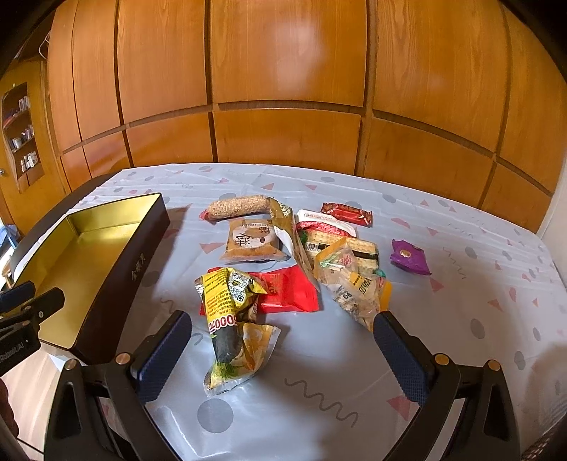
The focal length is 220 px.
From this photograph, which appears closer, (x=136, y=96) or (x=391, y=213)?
(x=391, y=213)

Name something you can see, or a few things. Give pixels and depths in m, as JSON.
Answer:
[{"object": "small red packet", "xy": [347, 213], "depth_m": 0.321}, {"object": "brown round-cake packet", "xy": [252, 243], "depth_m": 0.249}, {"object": "grain bar", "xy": [237, 207], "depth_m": 0.313}, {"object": "yellow-and-black packet", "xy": [230, 319], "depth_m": 0.161}]

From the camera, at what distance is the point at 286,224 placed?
251 mm

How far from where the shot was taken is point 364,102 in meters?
0.382

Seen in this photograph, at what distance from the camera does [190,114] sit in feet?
1.583

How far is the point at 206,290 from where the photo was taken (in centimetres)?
19.0

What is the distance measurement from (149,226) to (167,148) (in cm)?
44.9

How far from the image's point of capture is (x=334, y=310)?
0.685 feet

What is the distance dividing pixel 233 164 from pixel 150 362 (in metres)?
0.531

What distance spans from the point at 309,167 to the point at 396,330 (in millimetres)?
495

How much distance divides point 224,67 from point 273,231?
1.480 feet

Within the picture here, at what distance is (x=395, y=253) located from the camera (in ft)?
0.780

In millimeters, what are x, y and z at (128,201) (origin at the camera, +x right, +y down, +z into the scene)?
(-269, -79, 306)

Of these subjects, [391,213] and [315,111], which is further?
[315,111]

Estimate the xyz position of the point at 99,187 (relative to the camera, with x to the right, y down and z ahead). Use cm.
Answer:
(-60.6, -19.8, 51.0)

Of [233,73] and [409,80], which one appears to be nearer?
[409,80]

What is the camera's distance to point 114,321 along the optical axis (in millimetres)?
165

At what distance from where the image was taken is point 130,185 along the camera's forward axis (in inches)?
18.65
